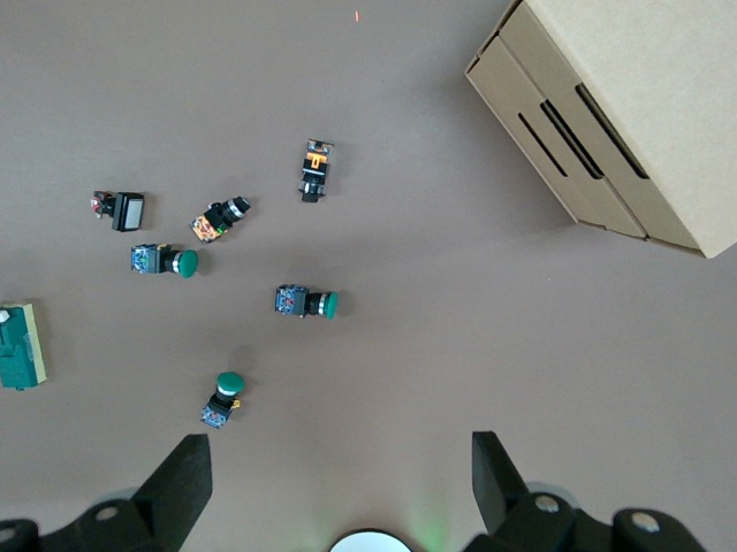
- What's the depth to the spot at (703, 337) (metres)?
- It's roughly 0.606 m from the lens.
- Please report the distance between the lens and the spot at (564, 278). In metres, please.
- About 0.596 m.
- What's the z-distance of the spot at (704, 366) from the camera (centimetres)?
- The spot at (704, 366) sits about 61.5 cm away.
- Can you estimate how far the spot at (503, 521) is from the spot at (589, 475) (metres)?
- The distance is about 0.676 m.
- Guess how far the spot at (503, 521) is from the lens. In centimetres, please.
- That's 10.2 cm.
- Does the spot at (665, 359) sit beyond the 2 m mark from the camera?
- no
